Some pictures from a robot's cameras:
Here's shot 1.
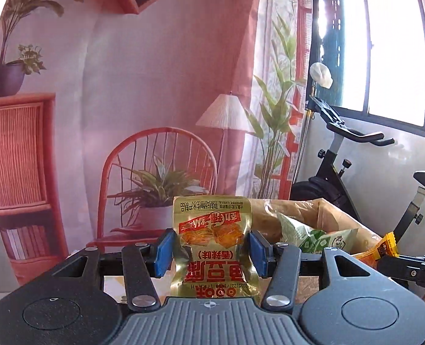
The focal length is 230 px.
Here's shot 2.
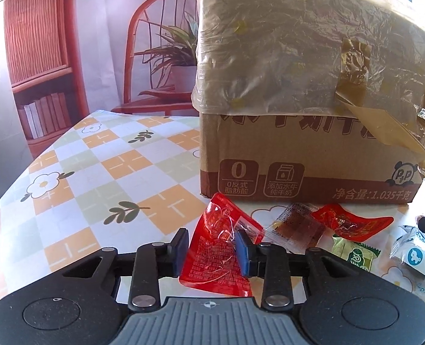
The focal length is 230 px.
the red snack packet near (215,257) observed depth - 13.7cm
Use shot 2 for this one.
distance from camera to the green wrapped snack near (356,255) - 15.4cm
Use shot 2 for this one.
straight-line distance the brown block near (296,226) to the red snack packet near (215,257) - 10.3cm
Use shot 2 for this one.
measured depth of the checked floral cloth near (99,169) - 27.8cm
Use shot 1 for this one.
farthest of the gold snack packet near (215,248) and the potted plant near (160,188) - the potted plant
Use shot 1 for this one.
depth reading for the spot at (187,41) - 60.4cm
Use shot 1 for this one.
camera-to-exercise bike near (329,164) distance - 118.6cm
